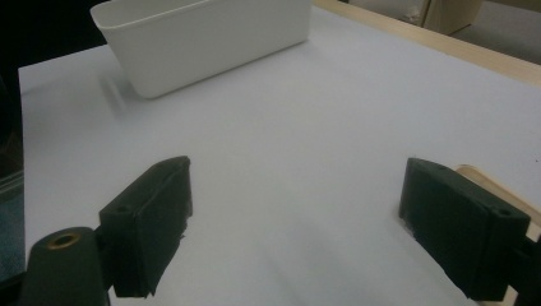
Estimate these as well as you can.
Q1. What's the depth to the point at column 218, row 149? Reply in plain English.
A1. Somewhere near 27.7 centimeters.

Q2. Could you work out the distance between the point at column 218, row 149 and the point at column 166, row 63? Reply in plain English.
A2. It comes to 13.1 centimeters.

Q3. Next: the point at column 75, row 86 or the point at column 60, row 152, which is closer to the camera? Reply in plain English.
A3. the point at column 60, row 152

